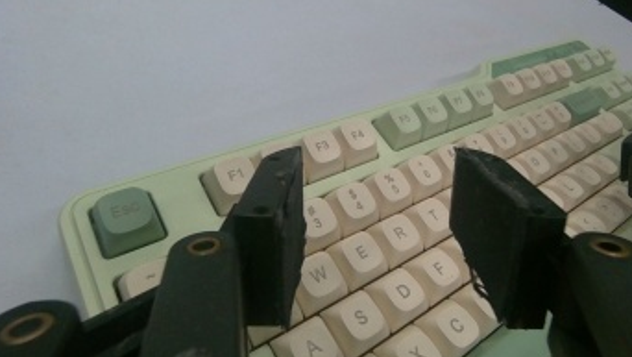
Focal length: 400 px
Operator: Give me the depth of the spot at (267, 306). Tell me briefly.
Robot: It's roughly 8 cm from the lens.
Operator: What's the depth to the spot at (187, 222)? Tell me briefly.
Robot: It's about 14 cm away.
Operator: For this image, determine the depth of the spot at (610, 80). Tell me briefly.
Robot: Roughly 26 cm.
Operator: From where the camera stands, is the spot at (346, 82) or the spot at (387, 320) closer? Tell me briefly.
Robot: The spot at (387, 320), by the look of it.
